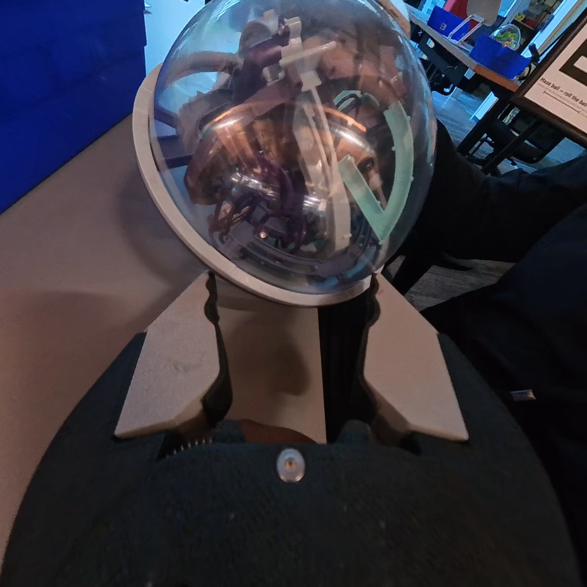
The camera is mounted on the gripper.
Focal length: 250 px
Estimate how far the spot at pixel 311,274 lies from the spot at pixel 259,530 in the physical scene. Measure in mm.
89 millimetres
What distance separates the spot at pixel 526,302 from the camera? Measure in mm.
250 millimetres
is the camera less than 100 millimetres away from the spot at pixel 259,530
yep
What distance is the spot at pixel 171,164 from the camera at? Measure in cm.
10.2 centimetres
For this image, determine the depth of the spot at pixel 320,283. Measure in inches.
4.7 inches
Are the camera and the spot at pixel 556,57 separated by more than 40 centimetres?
yep
